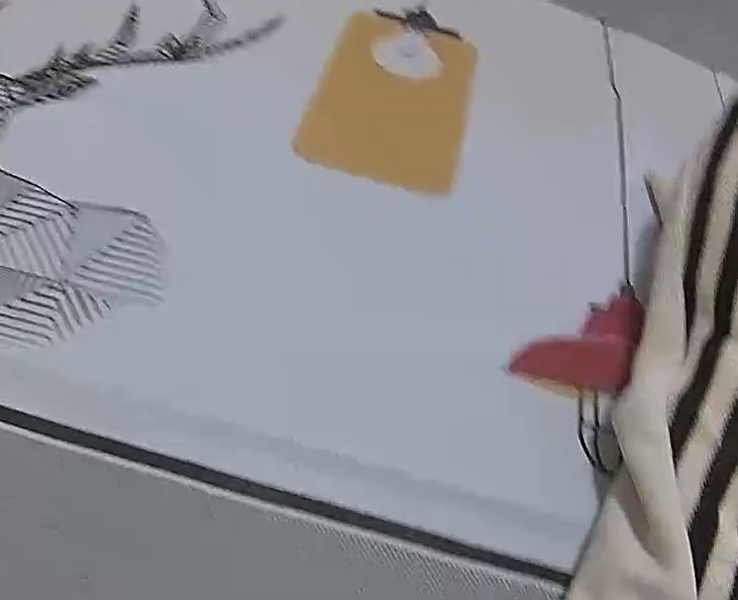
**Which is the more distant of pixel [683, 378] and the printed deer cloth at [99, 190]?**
the printed deer cloth at [99, 190]

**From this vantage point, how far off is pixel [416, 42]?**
about 35.3 cm

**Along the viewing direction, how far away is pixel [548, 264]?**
about 27.7 cm

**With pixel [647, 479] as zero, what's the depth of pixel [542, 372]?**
about 5.3 cm

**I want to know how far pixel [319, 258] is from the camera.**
about 25.8 cm

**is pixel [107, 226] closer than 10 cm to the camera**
no

